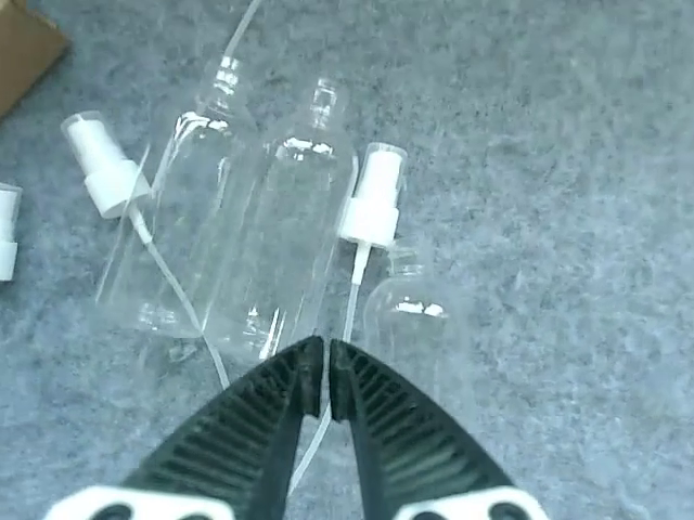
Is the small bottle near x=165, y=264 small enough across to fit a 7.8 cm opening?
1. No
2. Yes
2. Yes
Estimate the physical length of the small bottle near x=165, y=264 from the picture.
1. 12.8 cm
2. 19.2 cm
1. 12.8 cm
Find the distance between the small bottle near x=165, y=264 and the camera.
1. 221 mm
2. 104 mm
1. 221 mm
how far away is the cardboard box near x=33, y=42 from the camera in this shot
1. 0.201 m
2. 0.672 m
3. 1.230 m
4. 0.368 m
1. 0.201 m
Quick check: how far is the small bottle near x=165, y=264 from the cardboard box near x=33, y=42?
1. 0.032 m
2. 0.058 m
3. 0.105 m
3. 0.105 m
